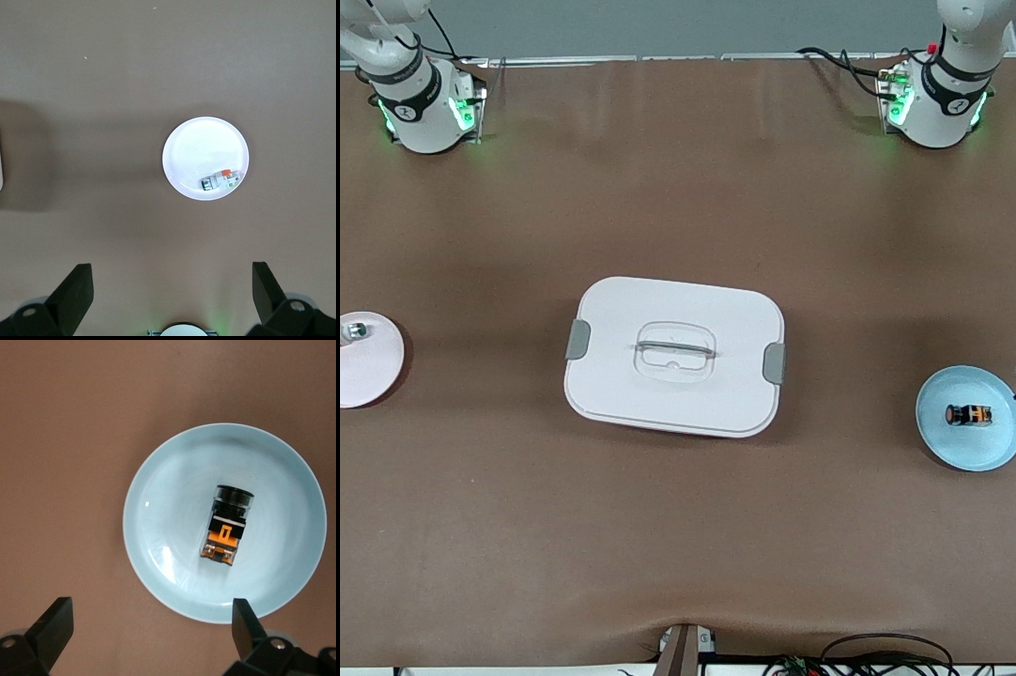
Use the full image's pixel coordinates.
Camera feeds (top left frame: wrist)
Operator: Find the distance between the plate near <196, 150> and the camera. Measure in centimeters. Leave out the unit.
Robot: 59.0
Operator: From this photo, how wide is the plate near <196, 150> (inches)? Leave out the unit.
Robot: 7.3
